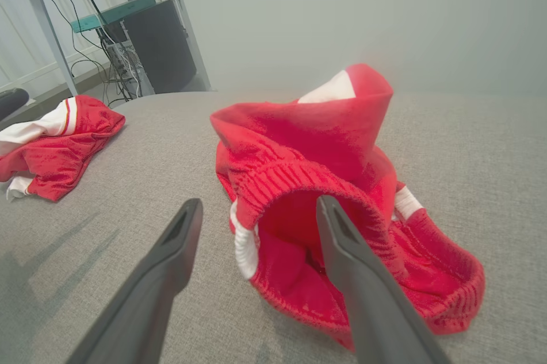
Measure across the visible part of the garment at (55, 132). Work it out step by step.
Real size ≈ 17.9 cm
Endpoints: (6, 194), (84, 96)
Apparent size = √((84 − 6)² + (194 − 96)²) = 125 px
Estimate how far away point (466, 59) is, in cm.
54.1
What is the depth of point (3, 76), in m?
1.761
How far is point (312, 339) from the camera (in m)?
0.158
